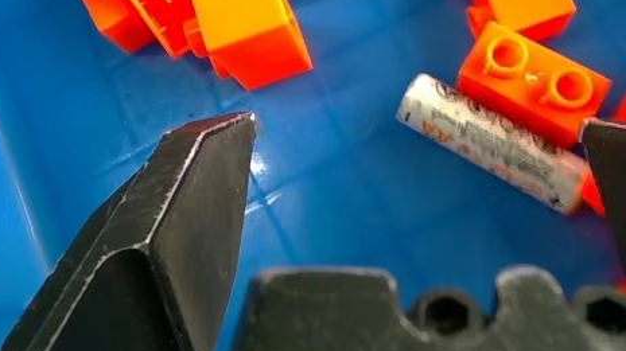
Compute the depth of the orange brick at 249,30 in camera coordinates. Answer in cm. 11.4 cm from the camera.
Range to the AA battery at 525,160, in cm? 12.0 cm.
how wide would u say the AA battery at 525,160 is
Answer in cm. Roughly 1.3 cm.
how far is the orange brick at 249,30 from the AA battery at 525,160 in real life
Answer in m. Somewhere around 0.067 m.
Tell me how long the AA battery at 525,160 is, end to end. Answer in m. About 0.044 m.
